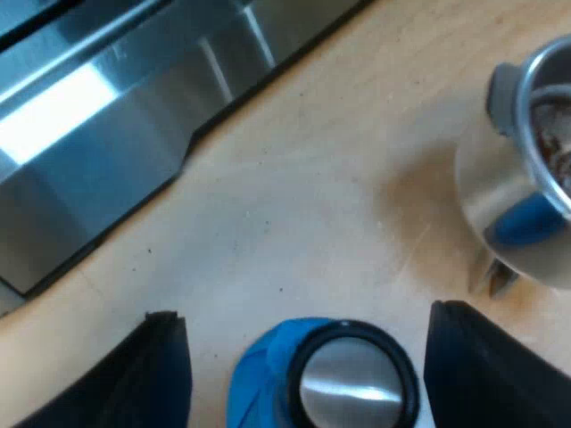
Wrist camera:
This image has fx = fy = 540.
Input: Along the viewing direction, how far away is the surface at <376, 186> in centimeters?
Output: Approx. 19.0 cm
Input: What's the range from the camera to the surface at <361, 400> in centimeters?
Output: Approx. 9.5 cm
Input: please estimate depth for the blue tamper at <268, 374>
Use centimeters.
Output: Approx. 13.8 cm
Input: What's the depth to the surface at <259, 56> in centimeters?
Output: Approx. 16.7 cm
Input: Based on this photo, what's the distance between the blue tamper at <268, 374> and the surface at <218, 325> in centimeters?
Output: Approx. 3.5 cm
Input: The surface at <218, 325>: how much farther than the surface at <41, 67> in centimeters?
Output: Approx. 3.4 cm
Input: Please compare the surface at <185, 252> and the surface at <60, 195> and say which is nearer to the camera.
Output: The surface at <60, 195>
Input: Checking: how far is the surface at <361, 400> from the surface at <376, 186> in centimeters?
Output: Approx. 10.7 cm
